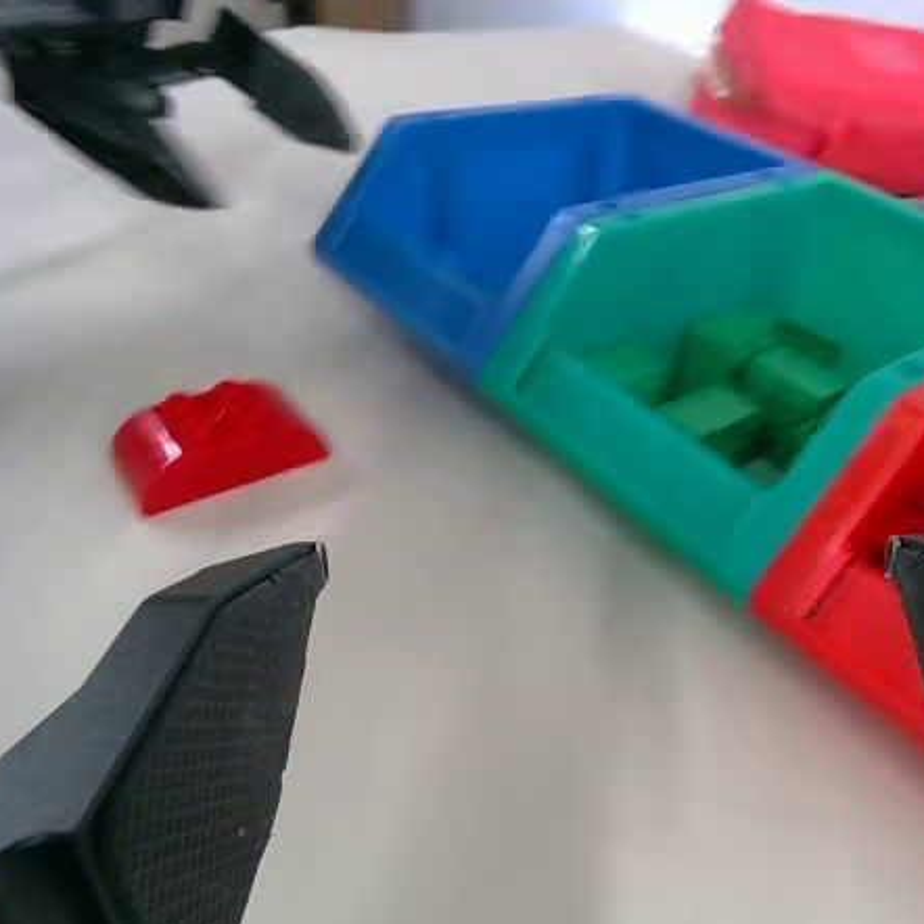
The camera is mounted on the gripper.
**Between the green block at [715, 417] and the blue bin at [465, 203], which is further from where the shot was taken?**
Farther: the blue bin

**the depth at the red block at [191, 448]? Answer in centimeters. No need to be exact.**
About 25 cm.

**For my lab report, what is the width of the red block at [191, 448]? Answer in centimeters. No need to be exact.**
I'd estimate 3 cm.

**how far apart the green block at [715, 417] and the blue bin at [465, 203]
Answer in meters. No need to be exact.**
Somewhere around 0.17 m.

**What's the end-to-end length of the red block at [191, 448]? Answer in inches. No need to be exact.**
around 2 in

